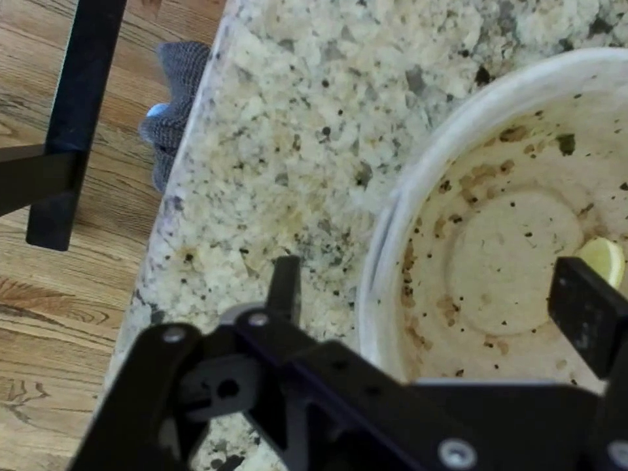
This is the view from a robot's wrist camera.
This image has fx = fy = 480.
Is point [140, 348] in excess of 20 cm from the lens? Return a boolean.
False

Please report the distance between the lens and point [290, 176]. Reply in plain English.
Measured from the camera, point [290, 176] is 23.8 cm away.

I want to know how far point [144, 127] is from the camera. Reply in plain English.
The distance between the lens and point [144, 127] is 35.0 cm.

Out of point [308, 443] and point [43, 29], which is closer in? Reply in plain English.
Of the two, point [308, 443] and point [43, 29], the one nearest the camera is point [308, 443].

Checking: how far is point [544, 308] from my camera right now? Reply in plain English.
The image puts point [544, 308] at a depth of 26.4 cm.

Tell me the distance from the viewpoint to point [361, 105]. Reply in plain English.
Point [361, 105] appears at a camera distance of 23.6 cm.

